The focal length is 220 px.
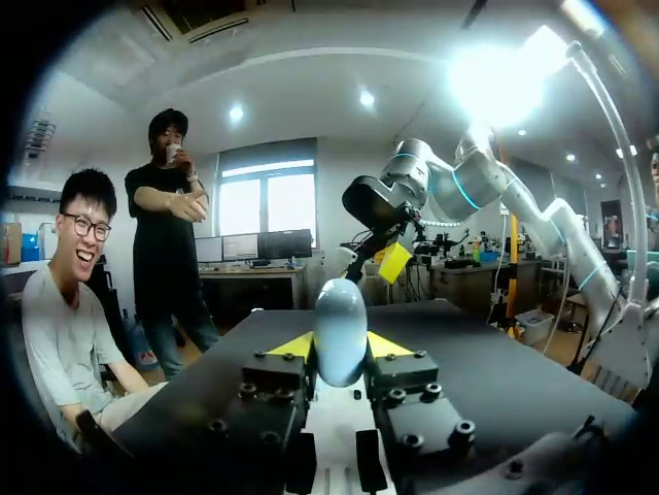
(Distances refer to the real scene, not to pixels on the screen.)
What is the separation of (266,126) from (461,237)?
117.36 inches

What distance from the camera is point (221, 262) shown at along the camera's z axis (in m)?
2.492

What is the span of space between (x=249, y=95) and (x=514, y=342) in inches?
104.83

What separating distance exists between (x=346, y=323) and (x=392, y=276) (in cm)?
14.3

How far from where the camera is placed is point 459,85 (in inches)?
60.58

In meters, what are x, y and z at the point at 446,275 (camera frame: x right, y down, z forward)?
(0.845, 0.185, 1.557)

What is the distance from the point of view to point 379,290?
2539 mm

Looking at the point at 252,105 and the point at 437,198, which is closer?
the point at 437,198

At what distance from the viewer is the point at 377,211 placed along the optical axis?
1.011ft

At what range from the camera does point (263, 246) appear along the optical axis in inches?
96.34

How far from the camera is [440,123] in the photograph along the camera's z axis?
2.304 m

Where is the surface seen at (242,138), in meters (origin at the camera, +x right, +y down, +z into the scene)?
(-1.341, -1.573, 2.493)

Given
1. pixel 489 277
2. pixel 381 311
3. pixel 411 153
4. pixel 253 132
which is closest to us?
pixel 411 153

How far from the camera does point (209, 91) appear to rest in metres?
1.468

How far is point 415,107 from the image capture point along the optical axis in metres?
2.063

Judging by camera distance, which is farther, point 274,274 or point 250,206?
point 250,206

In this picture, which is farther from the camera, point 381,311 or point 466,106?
point 466,106

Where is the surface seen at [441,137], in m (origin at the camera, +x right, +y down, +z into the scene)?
(1.502, -1.687, 2.617)

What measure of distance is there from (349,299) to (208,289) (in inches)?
111.52

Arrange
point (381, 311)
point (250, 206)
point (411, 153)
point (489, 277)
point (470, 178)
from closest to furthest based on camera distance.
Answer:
point (470, 178), point (411, 153), point (381, 311), point (489, 277), point (250, 206)

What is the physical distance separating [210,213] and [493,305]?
11.788 feet

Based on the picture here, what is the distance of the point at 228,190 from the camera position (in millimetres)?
2936

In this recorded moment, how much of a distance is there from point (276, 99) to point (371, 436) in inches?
102.81
